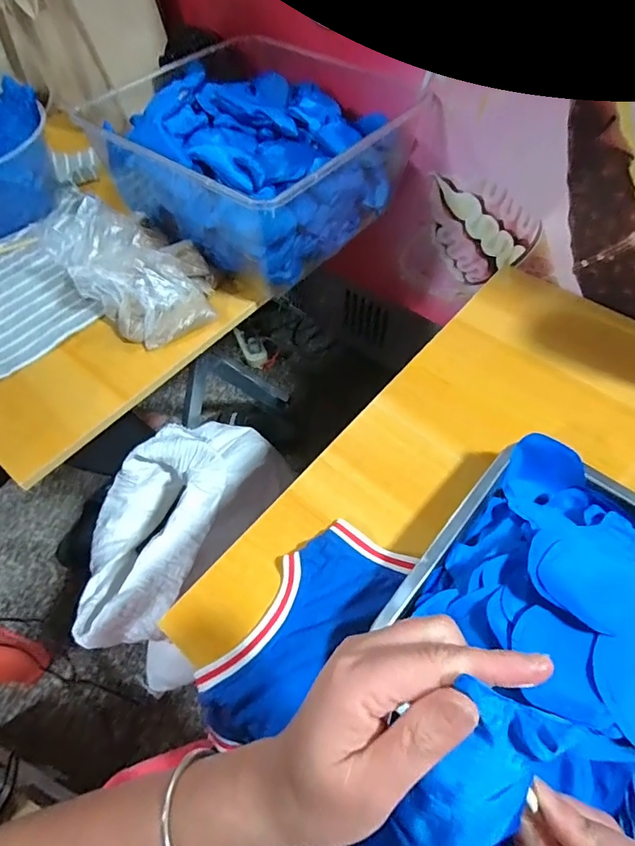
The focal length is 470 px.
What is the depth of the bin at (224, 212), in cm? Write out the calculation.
Endpoints: (79, 108), (382, 215)
Real size: about 41.3 cm
Apparent size = sqrt((382 - 79)^2 + (215 - 108)^2) = 321 px
Depth = focal length * real size / apparent size = 470 * 41.3 / 321 = 60.5 cm
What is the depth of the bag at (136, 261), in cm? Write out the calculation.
Endpoints: (63, 193), (196, 328)
Real size: about 21.7 cm
Apparent size = sqrt((196 - 63)^2 + (328 - 193)^2) = 190 px
Depth = focal length * real size / apparent size = 470 * 21.7 / 190 = 53.7 cm
